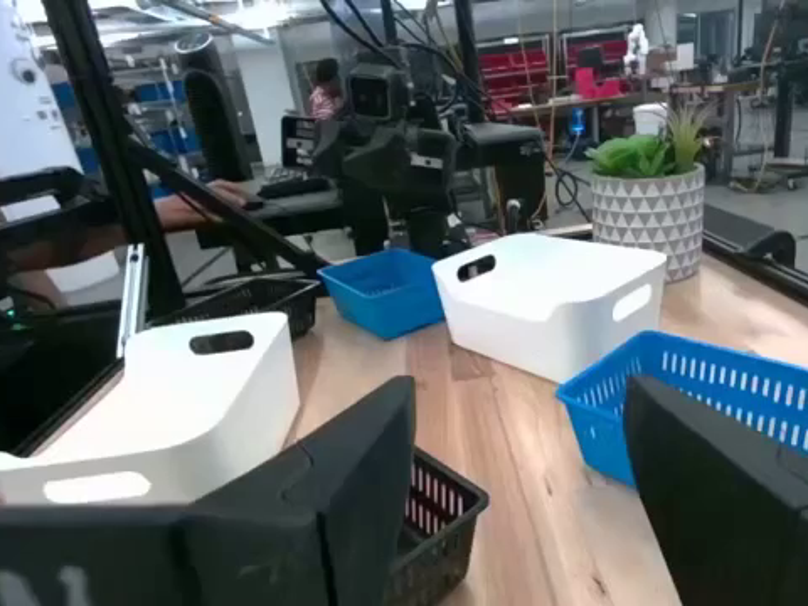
Prompt: which way does the black basket at (448, 499) move in the image to get to the blue basket at (807, 406), up or down?
Response: up

Prompt: Horizontal direction for moving the black basket at (448, 499) to the blue basket at (807, 406)? (left/right)
Response: right

